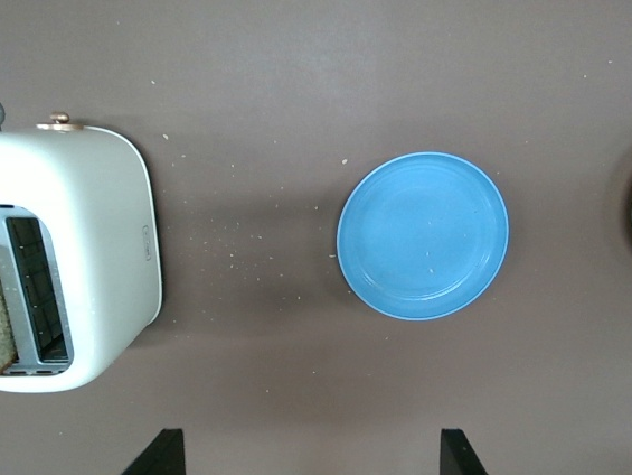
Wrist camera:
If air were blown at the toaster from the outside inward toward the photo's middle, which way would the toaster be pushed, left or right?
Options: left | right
right

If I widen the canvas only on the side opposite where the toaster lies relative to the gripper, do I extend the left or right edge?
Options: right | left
right

